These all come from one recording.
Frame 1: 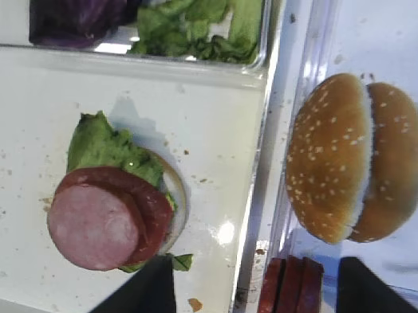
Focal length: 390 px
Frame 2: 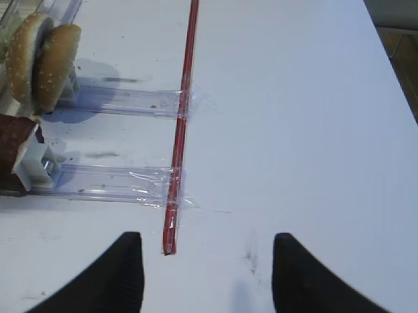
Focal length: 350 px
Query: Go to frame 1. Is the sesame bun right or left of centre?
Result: Right.
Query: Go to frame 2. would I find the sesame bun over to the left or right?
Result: Left.
